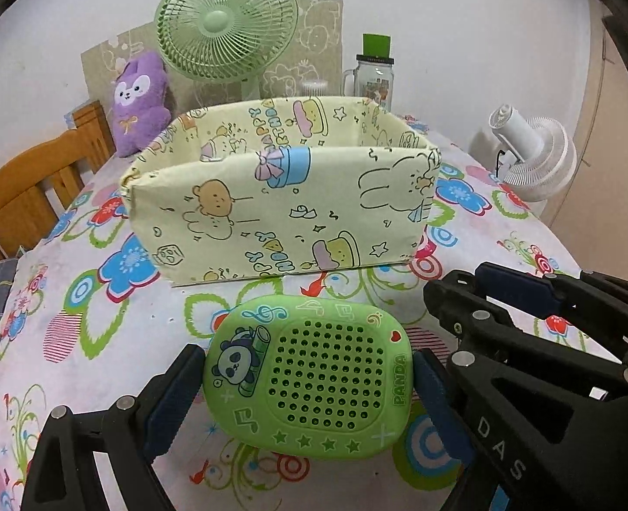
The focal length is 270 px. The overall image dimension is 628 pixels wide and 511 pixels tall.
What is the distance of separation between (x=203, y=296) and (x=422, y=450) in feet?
0.588

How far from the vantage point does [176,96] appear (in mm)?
462

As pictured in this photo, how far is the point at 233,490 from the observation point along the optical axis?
95 mm

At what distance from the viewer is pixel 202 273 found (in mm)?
180

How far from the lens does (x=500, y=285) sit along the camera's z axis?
0.116 meters

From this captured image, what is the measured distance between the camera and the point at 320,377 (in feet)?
0.340

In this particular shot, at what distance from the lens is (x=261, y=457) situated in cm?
11.1

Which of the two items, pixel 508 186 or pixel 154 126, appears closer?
pixel 154 126

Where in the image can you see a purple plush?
[141,99]

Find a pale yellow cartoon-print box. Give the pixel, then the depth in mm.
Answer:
(287, 213), 152 mm

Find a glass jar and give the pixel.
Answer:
(374,78)

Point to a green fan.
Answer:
[226,25]

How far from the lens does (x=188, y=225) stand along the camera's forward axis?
0.488ft

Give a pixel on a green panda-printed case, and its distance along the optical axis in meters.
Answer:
(317,348), 0.110 meters

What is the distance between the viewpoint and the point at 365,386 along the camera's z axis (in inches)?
3.88

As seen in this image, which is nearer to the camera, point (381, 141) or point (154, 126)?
point (381, 141)

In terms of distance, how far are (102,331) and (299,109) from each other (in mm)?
271

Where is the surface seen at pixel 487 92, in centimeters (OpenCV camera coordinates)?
(52.2, -50.1, 57.0)

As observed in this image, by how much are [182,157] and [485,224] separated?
31.5cm

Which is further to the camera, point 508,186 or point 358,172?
point 508,186

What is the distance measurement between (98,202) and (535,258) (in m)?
0.579

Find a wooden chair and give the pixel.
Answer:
[30, 195]

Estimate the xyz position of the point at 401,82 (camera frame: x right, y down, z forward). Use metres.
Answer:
(0.221, -0.437, 0.545)
